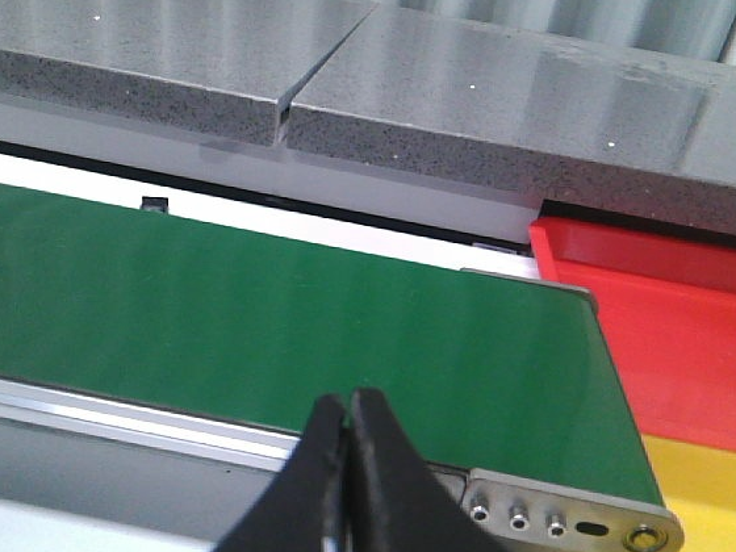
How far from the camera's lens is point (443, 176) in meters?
0.519

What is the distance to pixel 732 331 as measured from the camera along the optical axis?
0.499 meters

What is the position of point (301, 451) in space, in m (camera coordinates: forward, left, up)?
(0.091, 0.009, -0.025)

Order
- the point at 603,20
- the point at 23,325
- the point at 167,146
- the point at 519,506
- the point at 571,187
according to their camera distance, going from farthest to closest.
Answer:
the point at 603,20, the point at 167,146, the point at 571,187, the point at 23,325, the point at 519,506

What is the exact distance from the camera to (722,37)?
1.042m

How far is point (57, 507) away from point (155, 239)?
0.140 metres

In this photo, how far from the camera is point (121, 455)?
10.12 inches

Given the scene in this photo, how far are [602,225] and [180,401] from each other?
0.395 meters

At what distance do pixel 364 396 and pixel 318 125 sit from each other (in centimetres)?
42.4

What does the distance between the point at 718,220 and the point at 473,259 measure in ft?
0.604

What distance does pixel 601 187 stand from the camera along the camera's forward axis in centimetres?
50.6

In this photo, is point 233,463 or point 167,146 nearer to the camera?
point 233,463

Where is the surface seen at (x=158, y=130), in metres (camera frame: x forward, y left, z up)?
(0.537, 0.176, 0.122)

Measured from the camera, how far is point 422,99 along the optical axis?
0.572 m

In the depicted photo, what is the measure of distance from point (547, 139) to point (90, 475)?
0.411m

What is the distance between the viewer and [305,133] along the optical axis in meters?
0.515

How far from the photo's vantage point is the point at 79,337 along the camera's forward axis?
0.272 m

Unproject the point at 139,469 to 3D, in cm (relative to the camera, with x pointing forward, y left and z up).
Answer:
(26.0, 9.2, -7.8)

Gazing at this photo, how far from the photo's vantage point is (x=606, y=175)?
0.501 metres

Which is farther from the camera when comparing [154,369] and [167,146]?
[167,146]

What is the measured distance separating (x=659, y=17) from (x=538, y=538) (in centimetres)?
101.8

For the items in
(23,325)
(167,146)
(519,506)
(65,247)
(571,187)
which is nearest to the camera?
(519,506)

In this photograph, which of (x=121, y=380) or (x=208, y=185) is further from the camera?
(x=208, y=185)
